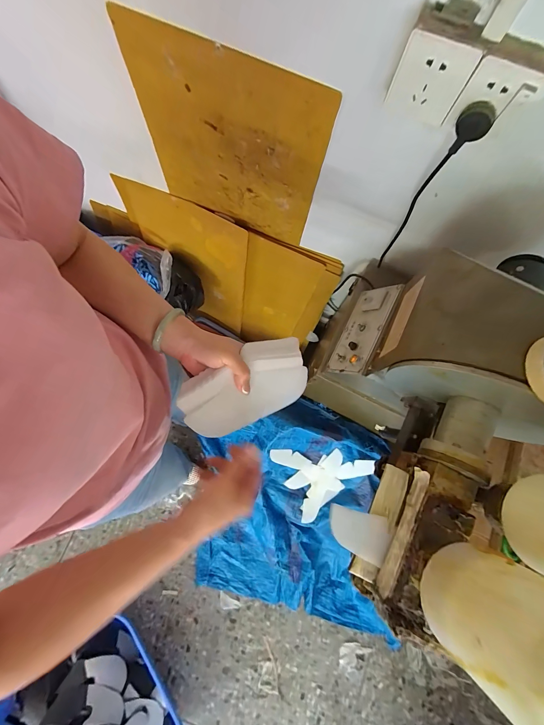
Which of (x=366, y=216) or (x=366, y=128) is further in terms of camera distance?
(x=366, y=216)

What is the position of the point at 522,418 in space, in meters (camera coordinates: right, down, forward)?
(0.320, 0.071, 0.391)

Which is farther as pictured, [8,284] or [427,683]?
[427,683]

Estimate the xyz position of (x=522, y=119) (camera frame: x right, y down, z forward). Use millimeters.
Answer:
(318, -310, 390)

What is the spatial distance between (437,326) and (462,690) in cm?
155.5

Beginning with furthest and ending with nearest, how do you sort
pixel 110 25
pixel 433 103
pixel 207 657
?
pixel 207 657
pixel 110 25
pixel 433 103

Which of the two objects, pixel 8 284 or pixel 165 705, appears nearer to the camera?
pixel 8 284

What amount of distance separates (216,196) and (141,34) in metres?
0.327

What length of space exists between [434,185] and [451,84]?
0.599ft

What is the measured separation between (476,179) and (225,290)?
2.532 ft

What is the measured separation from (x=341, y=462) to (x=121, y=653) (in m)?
1.024

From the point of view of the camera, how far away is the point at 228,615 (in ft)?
3.859

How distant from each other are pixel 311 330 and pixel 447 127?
2.348 ft

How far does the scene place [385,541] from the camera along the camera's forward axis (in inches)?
16.34

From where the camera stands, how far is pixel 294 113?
0.505 metres

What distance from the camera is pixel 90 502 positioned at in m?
0.342

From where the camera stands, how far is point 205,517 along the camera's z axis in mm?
337

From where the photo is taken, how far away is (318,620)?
1186 mm

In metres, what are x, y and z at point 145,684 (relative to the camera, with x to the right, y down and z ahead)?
(-0.436, 1.100, 1.014)

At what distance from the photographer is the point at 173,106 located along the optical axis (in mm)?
581

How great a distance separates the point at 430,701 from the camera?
1.129 metres

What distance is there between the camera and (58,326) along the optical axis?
21.5 centimetres

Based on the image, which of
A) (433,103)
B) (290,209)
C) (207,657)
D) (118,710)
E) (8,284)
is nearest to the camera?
(8,284)
